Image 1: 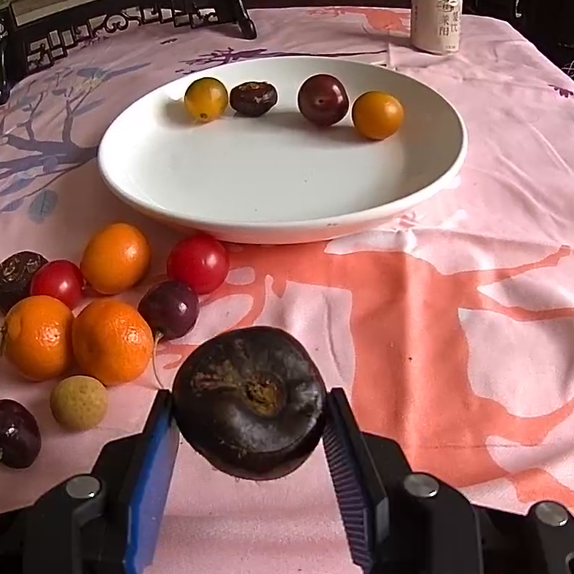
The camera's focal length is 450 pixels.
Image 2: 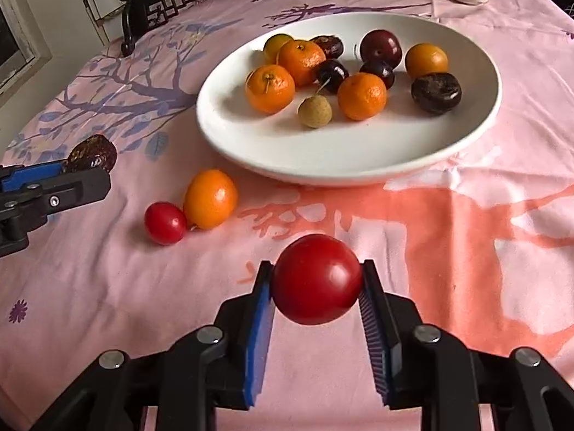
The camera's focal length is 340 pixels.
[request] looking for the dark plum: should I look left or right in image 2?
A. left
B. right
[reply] B
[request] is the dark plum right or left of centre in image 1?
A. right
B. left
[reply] B
